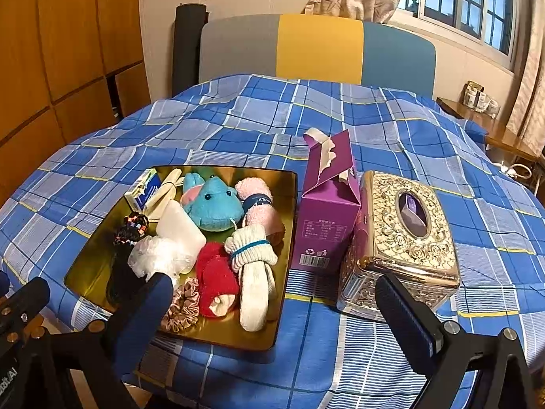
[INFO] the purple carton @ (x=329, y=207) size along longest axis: 0.17 m
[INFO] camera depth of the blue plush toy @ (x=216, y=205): 0.31 m
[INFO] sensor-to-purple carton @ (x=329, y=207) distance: 0.23 m
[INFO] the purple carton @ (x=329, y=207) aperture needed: 0.06 m
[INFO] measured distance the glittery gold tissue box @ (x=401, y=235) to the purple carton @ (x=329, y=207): 0.08 m
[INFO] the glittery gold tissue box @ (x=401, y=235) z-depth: 0.21 m
